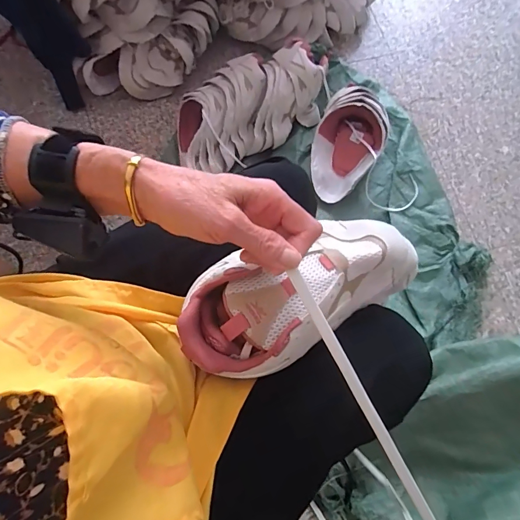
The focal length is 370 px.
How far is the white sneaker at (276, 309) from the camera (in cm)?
38.1
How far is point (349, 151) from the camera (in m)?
0.835
